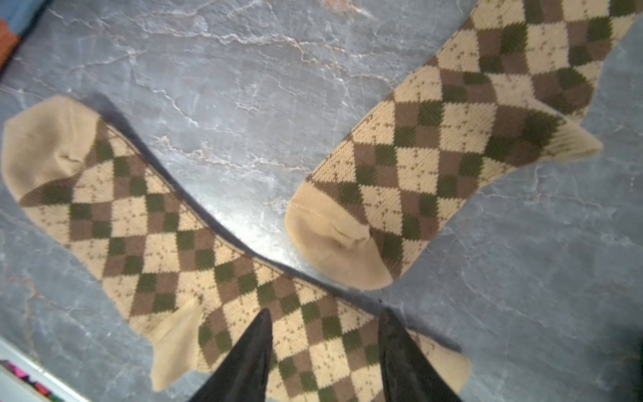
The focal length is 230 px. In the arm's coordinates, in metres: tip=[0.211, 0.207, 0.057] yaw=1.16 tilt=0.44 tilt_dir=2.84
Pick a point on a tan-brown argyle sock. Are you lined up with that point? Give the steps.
Tan-brown argyle sock: pixel (485, 112)
Where the gripper would land: (328, 281)
Error right in the picture ~ 0.086 m
Error up in the picture ~ 0.092 m
Picture right, in the arm's axes = (cos(yaw), sin(yaw)) = (cos(1.16), sin(1.16)) = (0.399, 0.917)
Picture up, in the arm's axes = (-sin(yaw), cos(yaw)) = (-0.917, 0.399)
Move = error right * picture right + error up * picture up = 0.086 * (0.399, 0.917) + 0.092 * (-0.917, 0.399) = (-0.050, 0.116) m
Target = tip + move = (0.211, 0.207) + (-0.050, 0.116) = (0.161, 0.323) m
Distance to move = sqrt((-0.050)**2 + 0.116**2) = 0.126 m
Lined up (within 0.02 m)? 0.126 >= 0.02, so no
